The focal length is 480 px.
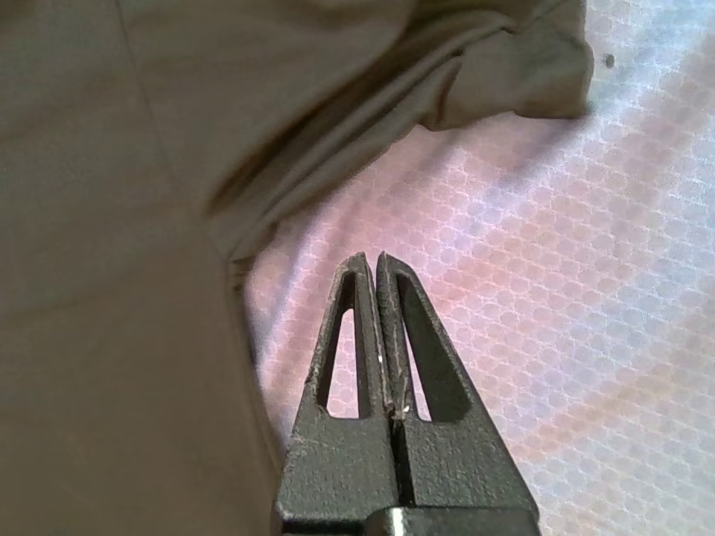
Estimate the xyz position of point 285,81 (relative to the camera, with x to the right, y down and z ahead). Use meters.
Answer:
(-0.034, -0.087, 0.223)

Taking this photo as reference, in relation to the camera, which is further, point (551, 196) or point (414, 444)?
point (551, 196)

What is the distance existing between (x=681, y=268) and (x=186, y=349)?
228 millimetres

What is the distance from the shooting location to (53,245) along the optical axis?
0.839 ft

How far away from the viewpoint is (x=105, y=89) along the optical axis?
242 millimetres

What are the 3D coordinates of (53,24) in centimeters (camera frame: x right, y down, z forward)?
(-16.1, -12.9, 24.4)

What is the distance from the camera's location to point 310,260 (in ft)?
0.742

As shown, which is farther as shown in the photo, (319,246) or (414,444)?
(319,246)

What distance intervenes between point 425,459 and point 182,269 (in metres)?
0.200

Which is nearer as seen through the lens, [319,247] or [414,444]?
[414,444]

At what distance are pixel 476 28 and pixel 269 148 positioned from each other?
10.4 centimetres

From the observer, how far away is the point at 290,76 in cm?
22.2

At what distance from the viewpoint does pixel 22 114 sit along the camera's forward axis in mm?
254

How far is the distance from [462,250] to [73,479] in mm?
252

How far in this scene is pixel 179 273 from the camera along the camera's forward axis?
0.797 feet

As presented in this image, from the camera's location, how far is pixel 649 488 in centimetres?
21.1

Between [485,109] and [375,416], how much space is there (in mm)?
157

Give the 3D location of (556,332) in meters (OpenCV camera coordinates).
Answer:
(0.087, 0.028, 0.215)

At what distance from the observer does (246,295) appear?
9.62 inches

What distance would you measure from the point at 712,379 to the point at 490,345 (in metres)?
0.087

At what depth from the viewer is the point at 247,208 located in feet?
0.767
